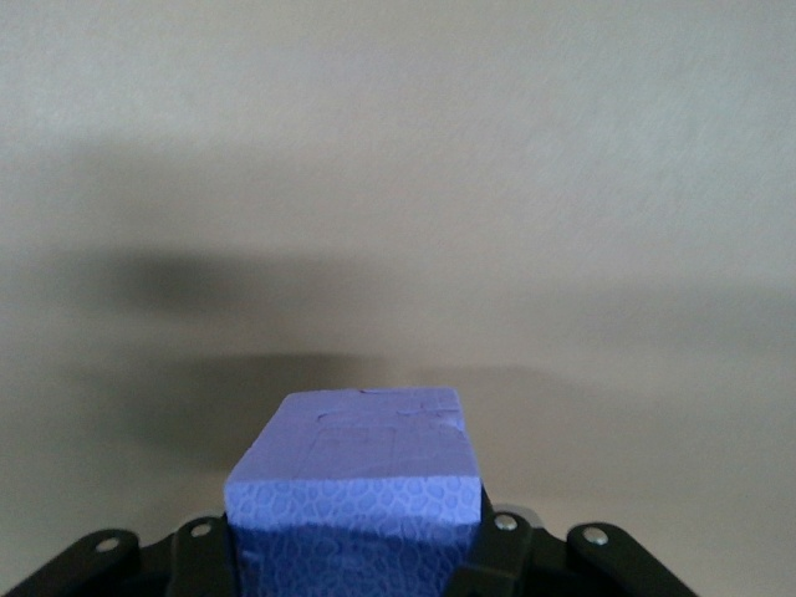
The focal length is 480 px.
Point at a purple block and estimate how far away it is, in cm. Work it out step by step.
Pixel: (352, 496)
Opposite edges: (225, 492), (479, 492)
Apparent span = 479 - 225 = 254 px
True span: about 5.8 cm
Distance from the camera = focal length * true span / apparent span = 480 * 5.8 / 254 = 11.0 cm
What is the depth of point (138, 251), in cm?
24.9
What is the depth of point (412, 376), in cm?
25.2
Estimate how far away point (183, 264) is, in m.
0.248
